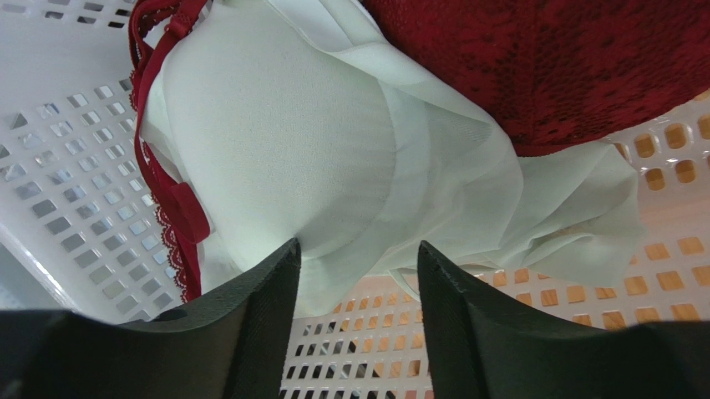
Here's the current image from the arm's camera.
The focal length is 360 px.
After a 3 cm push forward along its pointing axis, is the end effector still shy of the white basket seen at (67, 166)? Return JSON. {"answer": true}
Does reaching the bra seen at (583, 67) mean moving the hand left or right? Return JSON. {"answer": "right"}
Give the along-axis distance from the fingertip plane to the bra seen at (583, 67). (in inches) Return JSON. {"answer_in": 0.7}
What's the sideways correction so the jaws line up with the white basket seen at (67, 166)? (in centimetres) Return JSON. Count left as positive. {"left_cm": 14.9}
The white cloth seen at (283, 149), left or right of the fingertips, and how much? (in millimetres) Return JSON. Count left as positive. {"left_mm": 29}
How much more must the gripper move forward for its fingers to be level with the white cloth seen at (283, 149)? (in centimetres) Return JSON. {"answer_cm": 2.4}
